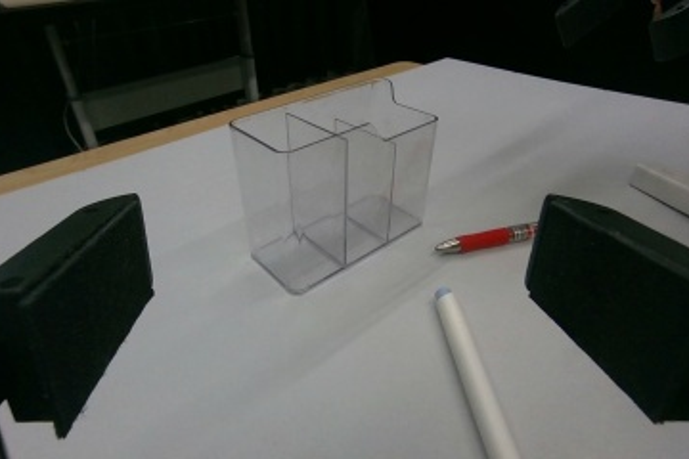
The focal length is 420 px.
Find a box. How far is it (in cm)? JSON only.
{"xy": [333, 180], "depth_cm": 24.3}
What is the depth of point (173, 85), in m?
1.79
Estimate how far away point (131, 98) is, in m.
1.72
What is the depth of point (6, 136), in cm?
165.4
